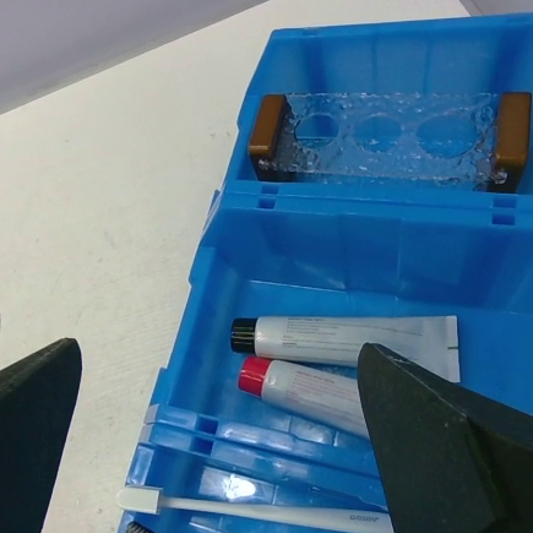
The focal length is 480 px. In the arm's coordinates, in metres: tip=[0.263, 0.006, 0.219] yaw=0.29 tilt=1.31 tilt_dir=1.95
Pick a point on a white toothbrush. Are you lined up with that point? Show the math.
White toothbrush: at (140, 499)
Going straight down, the gripper lands at: (313, 444)
Gap right in the picture ≈ -0.097 m
Gap up in the picture ≈ -0.038 m
Picture right, in the arm's axes = (cos(yaw), sin(yaw)) = (cos(0.29), sin(0.29)) = (0.958, 0.286)
Picture up, in the arm's axes = (-sin(yaw), cos(yaw)) = (-0.286, 0.958)
Move = gap right · picture right + gap up · picture up = -0.097 · (0.958, 0.286) + (-0.038) · (-0.286, 0.958) = (-0.082, -0.064) m
Goal = tip + move = (0.263, 0.006) + (-0.082, -0.064) = (0.181, -0.058) m
Distance to move = √((-0.082)² + (-0.064)²) = 0.104 m
Lined up (within 0.02 m)? 0.104 ≥ 0.02, so no
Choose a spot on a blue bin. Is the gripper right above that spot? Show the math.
Blue bin: at (491, 260)
Going straight down, the gripper lands at: (313, 444)
Gap right in the picture ≈ 0.124 m
Gap up in the picture ≈ 0.094 m
Picture right, in the arm's axes = (cos(yaw), sin(yaw)) = (cos(0.29), sin(0.29)) = (0.958, 0.286)
Picture up, in the arm's axes = (-sin(yaw), cos(yaw)) = (-0.286, 0.958)
Move = gap right · picture right + gap up · picture up = 0.124 · (0.958, 0.286) + 0.094 · (-0.286, 0.958) = (0.092, 0.126) m
Goal = tip + move = (0.263, 0.006) + (0.092, 0.126) = (0.355, 0.132) m
Distance to move = √(0.092² + 0.126²) = 0.156 m
Lined up (within 0.02 m)? 0.156 ≥ 0.02, so no
